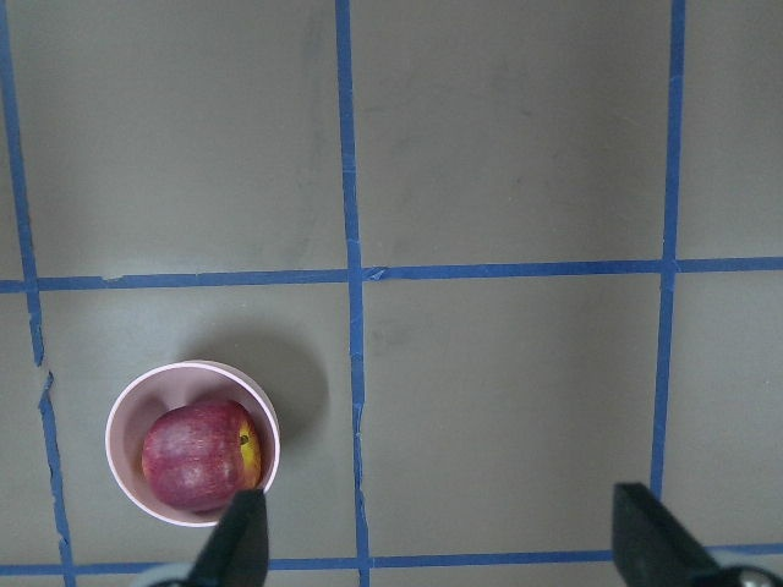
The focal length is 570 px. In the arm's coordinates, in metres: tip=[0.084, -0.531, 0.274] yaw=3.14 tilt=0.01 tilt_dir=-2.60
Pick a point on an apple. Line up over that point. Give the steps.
Apple: at (202, 449)
Spot straight below the gripper: (409, 337)
Error right in the picture ≈ -0.138 m
Error up in the picture ≈ -0.059 m
Picture right, in the arm's axes = (cos(yaw), sin(yaw)) = (cos(3.14), sin(3.14)) = (-1.000, 0.002)
Picture up, in the arm's axes = (-sin(yaw), cos(yaw)) = (-0.002, -1.000)
Move = error right · picture right + error up · picture up = -0.138 · (-1.000, 0.002) + (-0.059) · (-0.002, -1.000) = (0.138, 0.059) m
New position = tip + move = (0.084, -0.531) + (0.138, 0.059) = (0.222, -0.472) m
Distance to move = √(0.138² + 0.059²) = 0.150 m
Lined up before moving (within 0.02 m)? 0.150 ≥ 0.02, so no
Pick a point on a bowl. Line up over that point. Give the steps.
Bowl: at (173, 385)
Spot straight below the gripper: (409, 337)
Error right in the picture ≈ -0.178 m
Error up in the picture ≈ -0.031 m
Picture right, in the arm's axes = (cos(yaw), sin(yaw)) = (cos(3.14), sin(3.14)) = (-1.000, 0.002)
Picture up, in the arm's axes = (-sin(yaw), cos(yaw)) = (-0.002, -1.000)
Move = error right · picture right + error up · picture up = -0.178 · (-1.000, 0.002) + (-0.031) · (-0.002, -1.000) = (0.178, 0.031) m
New position = tip + move = (0.084, -0.531) + (0.178, 0.031) = (0.262, -0.500) m
Distance to move = √(0.178² + 0.031²) = 0.181 m
Lined up before moving (within 0.02 m)? 0.181 ≥ 0.02, so no
